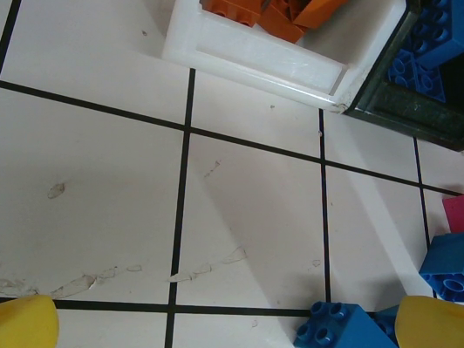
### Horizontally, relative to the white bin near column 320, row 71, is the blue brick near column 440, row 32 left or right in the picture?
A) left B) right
B

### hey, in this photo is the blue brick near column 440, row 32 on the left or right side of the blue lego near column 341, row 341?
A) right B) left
A

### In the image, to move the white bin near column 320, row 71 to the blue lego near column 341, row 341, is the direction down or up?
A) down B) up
A

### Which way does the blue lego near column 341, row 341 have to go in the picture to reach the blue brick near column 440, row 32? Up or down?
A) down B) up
B

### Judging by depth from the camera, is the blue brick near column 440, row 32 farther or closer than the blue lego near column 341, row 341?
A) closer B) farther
B

